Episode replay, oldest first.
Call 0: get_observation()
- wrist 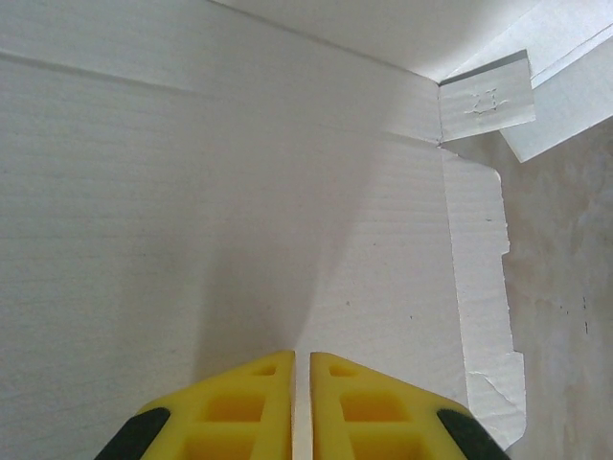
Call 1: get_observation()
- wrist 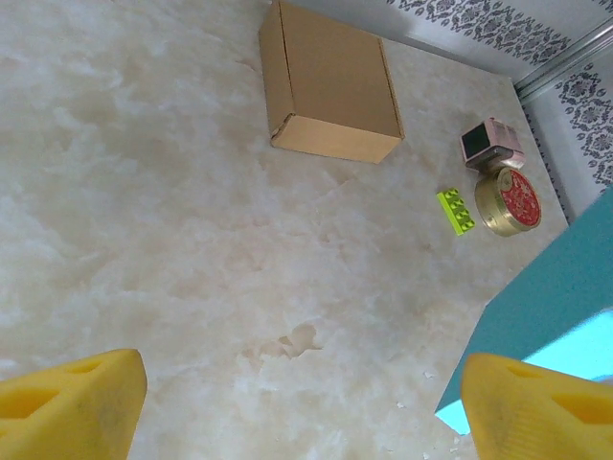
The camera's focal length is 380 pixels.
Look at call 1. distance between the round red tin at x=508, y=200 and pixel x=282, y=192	34.2 centimeters
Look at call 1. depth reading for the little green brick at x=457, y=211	51.3 centimeters
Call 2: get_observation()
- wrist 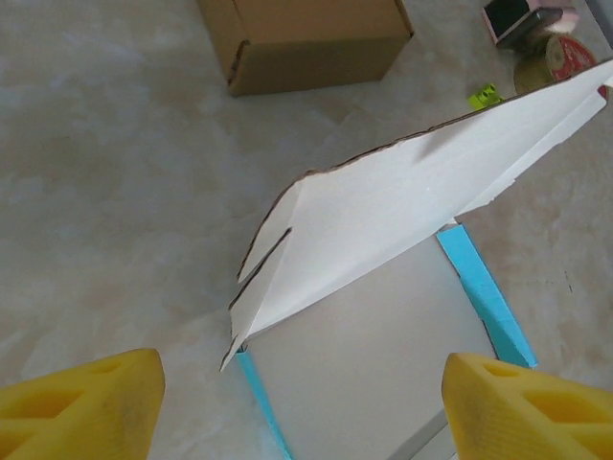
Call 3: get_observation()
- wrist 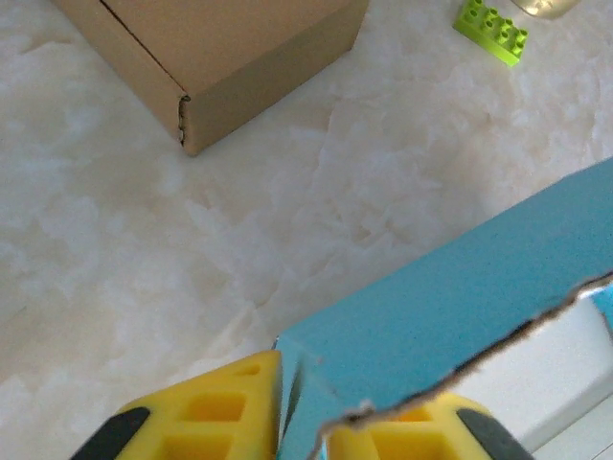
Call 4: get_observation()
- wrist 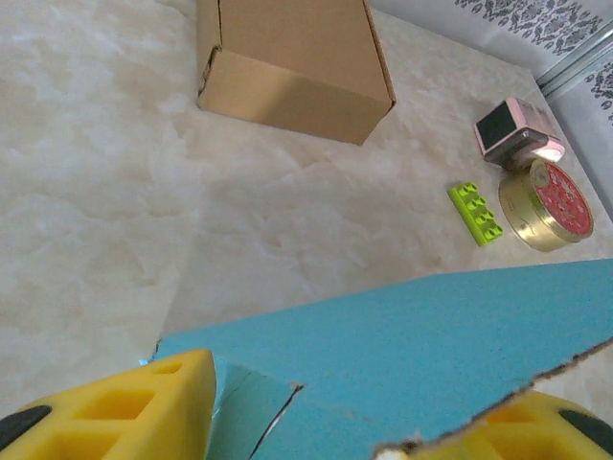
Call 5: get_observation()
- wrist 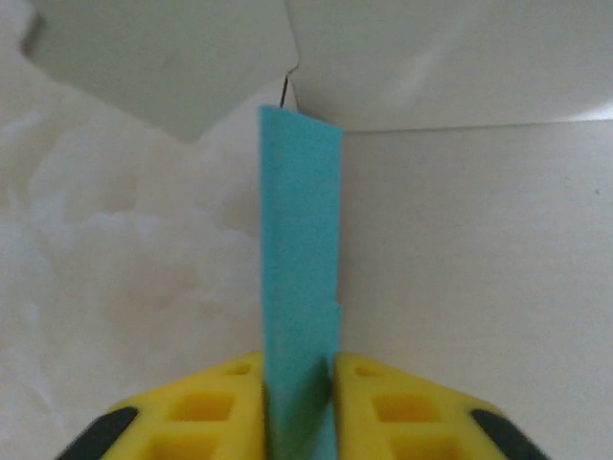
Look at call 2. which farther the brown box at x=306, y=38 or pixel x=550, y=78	Pixel x=550, y=78
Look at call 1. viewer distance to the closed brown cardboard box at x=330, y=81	41.3 centimeters
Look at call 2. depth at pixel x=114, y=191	23.8 centimeters
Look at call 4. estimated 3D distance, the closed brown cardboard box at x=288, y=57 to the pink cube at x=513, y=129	27.4 centimeters
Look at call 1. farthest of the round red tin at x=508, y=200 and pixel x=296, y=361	The round red tin at x=508, y=200
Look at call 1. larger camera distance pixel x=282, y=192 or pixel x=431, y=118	Pixel x=431, y=118
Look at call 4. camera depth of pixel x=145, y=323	20.0 centimeters
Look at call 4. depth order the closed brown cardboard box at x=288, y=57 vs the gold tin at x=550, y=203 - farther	The gold tin
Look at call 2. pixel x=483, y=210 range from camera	35.4 centimeters
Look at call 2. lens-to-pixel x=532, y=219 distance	37.7 centimeters
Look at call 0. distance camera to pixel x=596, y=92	13.7 centimeters
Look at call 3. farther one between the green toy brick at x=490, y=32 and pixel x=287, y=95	The green toy brick at x=490, y=32
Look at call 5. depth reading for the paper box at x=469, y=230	9.6 centimeters
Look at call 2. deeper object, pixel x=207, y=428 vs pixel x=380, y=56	Pixel x=380, y=56
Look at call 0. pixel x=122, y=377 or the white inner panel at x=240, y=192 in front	Pixel x=122, y=377
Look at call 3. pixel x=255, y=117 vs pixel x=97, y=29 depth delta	4.4 centimeters
